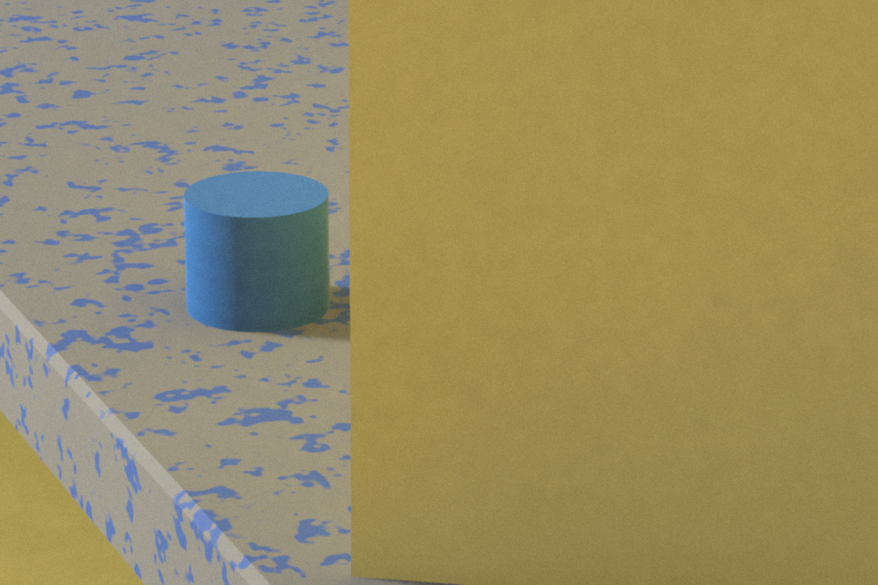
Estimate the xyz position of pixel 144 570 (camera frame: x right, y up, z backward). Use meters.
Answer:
(-0.058, -0.055, -0.572)

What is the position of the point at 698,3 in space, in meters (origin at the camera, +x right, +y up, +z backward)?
(0.042, 0.047, -0.468)

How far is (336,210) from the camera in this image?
0.700 meters

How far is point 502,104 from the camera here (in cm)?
47.9

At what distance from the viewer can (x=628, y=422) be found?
49.6cm

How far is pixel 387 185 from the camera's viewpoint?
1.599ft

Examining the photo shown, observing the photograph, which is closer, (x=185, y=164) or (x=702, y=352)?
(x=702, y=352)

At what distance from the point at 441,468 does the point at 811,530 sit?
65 mm

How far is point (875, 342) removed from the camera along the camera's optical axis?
48.4 centimetres

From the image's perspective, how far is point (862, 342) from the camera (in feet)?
1.589

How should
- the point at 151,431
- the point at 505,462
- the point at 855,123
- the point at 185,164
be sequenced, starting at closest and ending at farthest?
1. the point at 855,123
2. the point at 505,462
3. the point at 151,431
4. the point at 185,164

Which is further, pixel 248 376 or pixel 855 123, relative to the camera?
pixel 248 376

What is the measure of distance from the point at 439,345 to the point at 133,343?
13.9cm

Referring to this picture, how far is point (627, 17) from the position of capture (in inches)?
18.54

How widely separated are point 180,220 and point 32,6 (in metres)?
0.204

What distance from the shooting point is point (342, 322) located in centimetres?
63.1

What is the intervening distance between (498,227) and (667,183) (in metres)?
0.030
